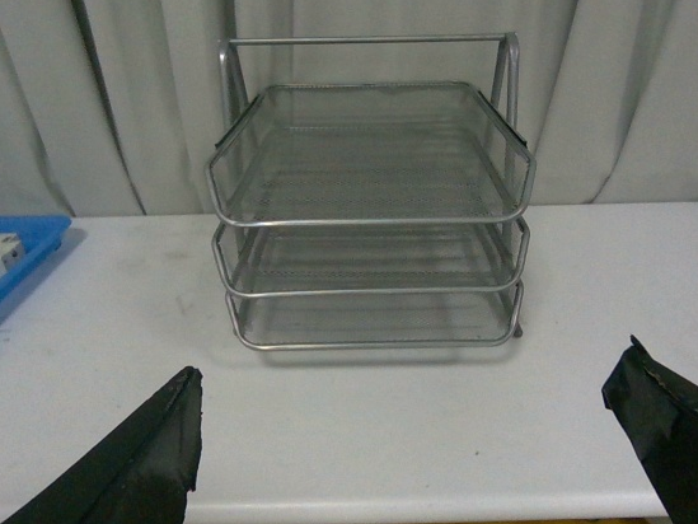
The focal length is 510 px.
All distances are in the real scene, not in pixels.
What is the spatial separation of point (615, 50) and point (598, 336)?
0.365 metres

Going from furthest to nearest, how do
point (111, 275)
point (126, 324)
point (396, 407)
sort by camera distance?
point (111, 275) → point (126, 324) → point (396, 407)

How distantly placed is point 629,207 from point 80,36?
0.800m

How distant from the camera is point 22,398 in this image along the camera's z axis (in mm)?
463

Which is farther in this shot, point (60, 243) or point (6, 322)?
point (60, 243)

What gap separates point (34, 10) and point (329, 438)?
592 millimetres

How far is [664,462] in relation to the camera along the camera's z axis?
0.087 meters

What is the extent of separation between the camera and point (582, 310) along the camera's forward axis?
21.99 inches

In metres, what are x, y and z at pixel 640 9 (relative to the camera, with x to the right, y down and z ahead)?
(0.352, -0.305, 0.604)

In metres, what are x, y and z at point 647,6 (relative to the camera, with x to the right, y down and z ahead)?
(0.366, -0.313, 0.613)

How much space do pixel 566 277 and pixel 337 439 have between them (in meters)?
0.360

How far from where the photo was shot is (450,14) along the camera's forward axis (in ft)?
2.050

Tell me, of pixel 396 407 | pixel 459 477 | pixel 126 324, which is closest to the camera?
pixel 459 477

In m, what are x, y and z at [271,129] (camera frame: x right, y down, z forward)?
(-0.100, -0.170, 0.646)

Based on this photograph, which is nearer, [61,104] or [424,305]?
[424,305]

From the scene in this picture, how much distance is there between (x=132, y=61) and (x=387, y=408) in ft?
1.705

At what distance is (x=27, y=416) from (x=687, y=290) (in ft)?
2.288

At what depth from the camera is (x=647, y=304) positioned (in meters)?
0.563

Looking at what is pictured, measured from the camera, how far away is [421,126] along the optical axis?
72.3cm

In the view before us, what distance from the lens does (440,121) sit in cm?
71.9

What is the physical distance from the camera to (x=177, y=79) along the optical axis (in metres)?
0.627

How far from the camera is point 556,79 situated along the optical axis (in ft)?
2.183

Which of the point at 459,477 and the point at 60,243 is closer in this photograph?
the point at 459,477
